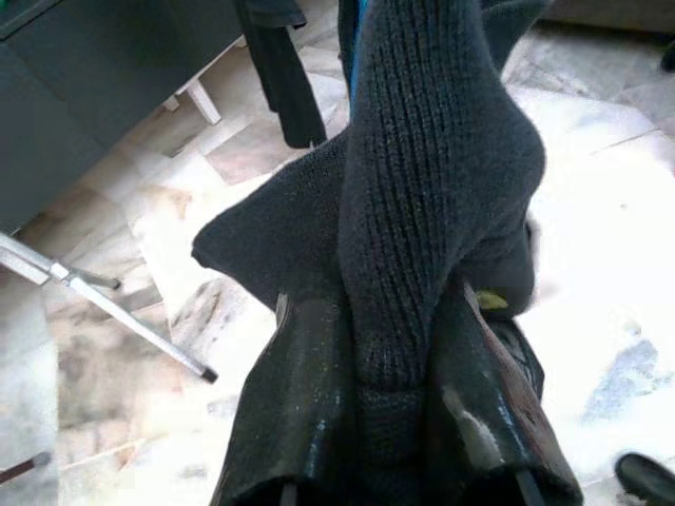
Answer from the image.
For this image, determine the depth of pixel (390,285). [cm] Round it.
About 6 cm.
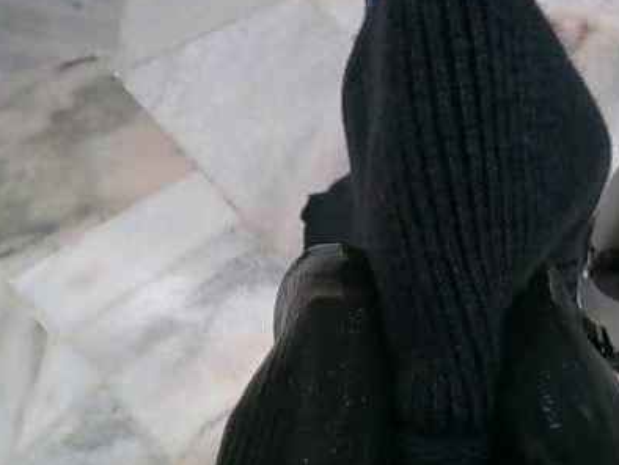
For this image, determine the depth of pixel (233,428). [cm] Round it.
About 6 cm.
